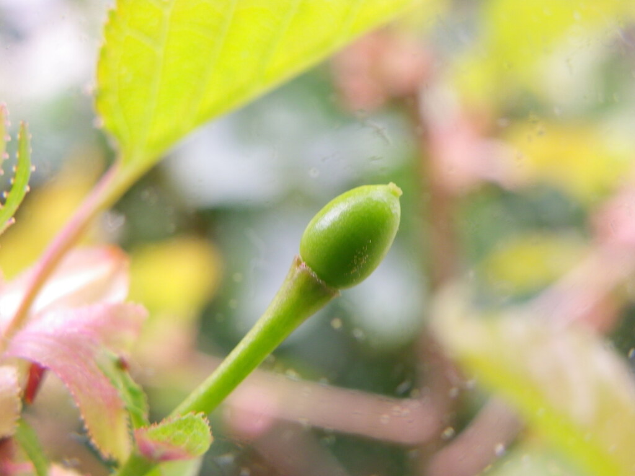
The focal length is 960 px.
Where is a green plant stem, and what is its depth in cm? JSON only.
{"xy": [263, 337], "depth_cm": 6.6}
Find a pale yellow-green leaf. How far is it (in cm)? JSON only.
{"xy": [531, 261], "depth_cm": 17.4}
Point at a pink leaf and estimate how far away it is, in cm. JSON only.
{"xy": [80, 362], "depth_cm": 7.0}
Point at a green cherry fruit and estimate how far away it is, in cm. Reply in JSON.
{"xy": [351, 235], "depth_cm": 6.2}
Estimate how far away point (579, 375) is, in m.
0.120
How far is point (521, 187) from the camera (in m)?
0.168
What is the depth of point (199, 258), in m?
0.148
